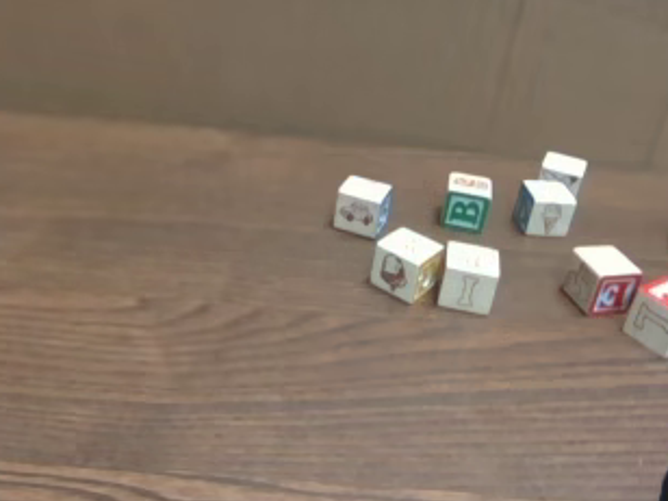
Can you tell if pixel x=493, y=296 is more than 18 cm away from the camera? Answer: yes
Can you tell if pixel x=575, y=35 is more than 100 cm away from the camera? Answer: no
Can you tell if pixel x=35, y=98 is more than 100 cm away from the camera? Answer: no
